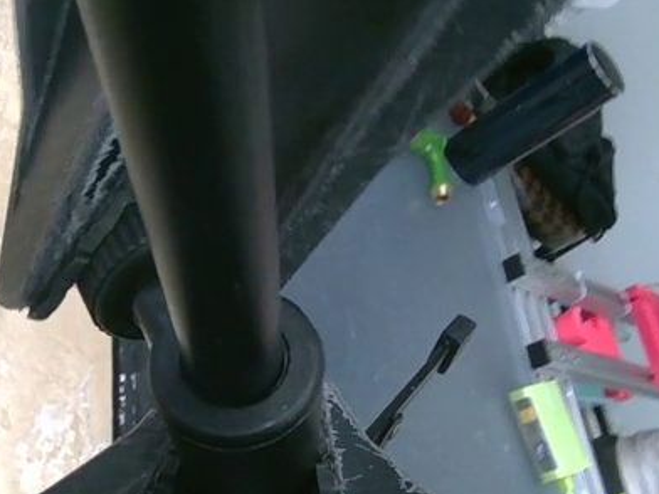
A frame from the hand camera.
**Question:** Which one is deeper in the image, the spot at (437, 451) or the spot at (0, 147)?
**Answer:** The spot at (437, 451).

**Question:** Is the spot at (14, 83) farther from the camera than the spot at (535, 158), or is it the other way around?
**Answer:** The spot at (535, 158).

**Question:** depth check: the spot at (47, 375) beyond the spot at (421, 279)?
**Answer:** No.

